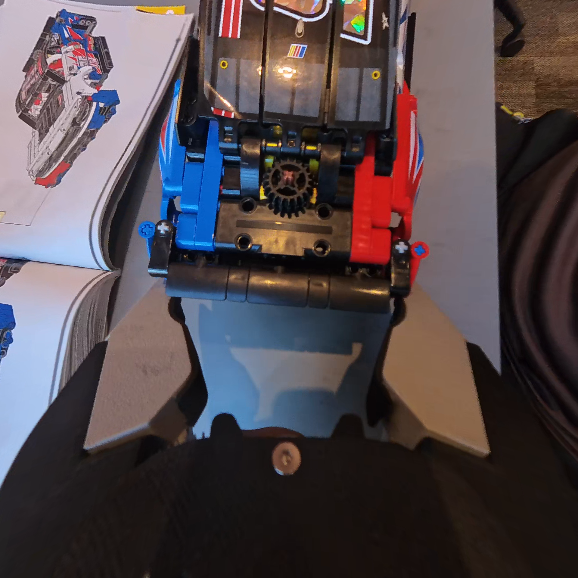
<question>How much distance separates the camera from the lego car at pixel column 287, row 174? [centimeters] Return JSON.</question>
<answer>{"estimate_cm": 9.3}</answer>
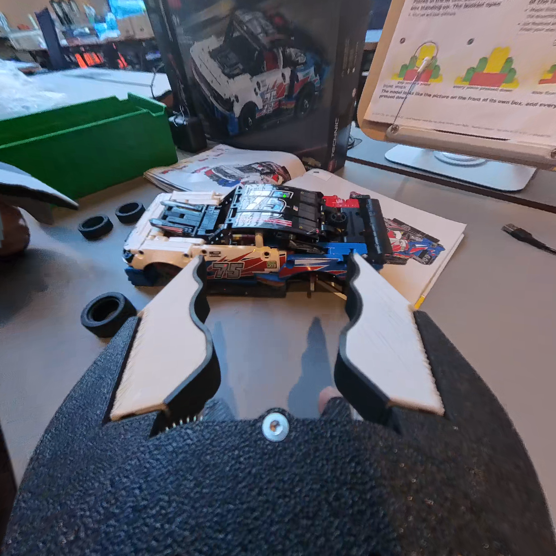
<question>How much distance separates the camera from the green bin at pixel column 84, row 144? [centimeters] Return JSON.</question>
<answer>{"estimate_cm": 39.3}</answer>
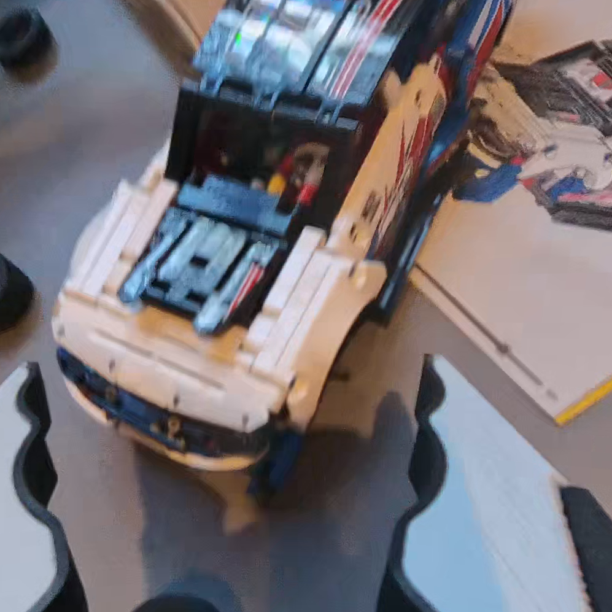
<question>How much distance separates the camera from the spot at column 371, row 456? [centimeters] Return JSON.</question>
<answer>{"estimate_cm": 21.1}</answer>
